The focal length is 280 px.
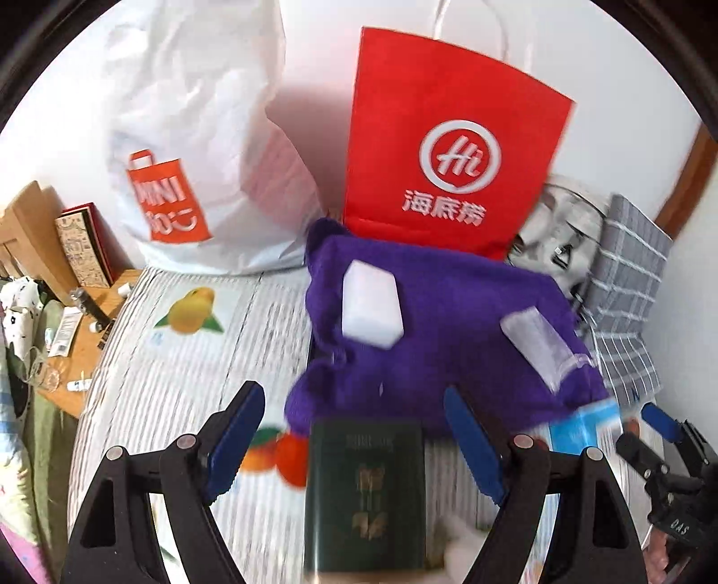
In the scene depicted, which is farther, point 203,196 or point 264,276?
point 264,276

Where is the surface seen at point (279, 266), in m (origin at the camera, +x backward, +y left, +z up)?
(-0.307, 0.086, 0.053)

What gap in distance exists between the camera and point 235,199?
19.7cm

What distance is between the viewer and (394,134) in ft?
0.738

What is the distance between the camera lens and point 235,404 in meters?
0.090

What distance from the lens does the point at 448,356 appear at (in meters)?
0.278

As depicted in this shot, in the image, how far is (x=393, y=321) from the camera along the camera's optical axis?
0.824 feet

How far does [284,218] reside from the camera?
260mm

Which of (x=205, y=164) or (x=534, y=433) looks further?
(x=534, y=433)

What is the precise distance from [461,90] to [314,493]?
34.0cm

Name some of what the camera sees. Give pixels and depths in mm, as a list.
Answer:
- purple cloth [448,341]: 289 mm
- red bag [448,143]: 224 mm

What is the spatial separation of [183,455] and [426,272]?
0.318 m

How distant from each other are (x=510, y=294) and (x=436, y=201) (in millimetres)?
169

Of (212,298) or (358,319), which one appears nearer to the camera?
(358,319)

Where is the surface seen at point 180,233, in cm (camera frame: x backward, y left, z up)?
(-21.9, 16.7, 7.5)

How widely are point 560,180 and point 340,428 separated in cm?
38.9

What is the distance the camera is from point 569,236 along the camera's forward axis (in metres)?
0.296

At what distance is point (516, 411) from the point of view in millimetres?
219
